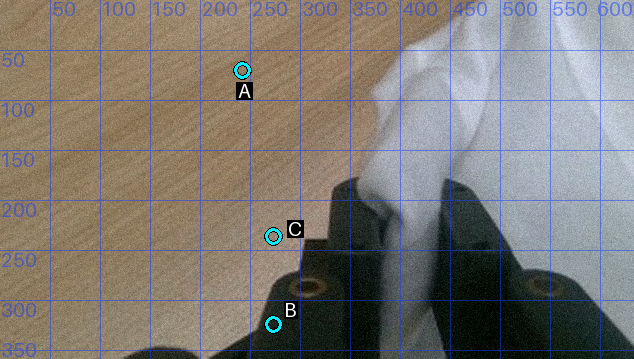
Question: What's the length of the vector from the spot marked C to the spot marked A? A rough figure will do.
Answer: 61 millimetres

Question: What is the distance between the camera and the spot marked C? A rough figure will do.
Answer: 133 millimetres

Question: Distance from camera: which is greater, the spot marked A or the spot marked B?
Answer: the spot marked A

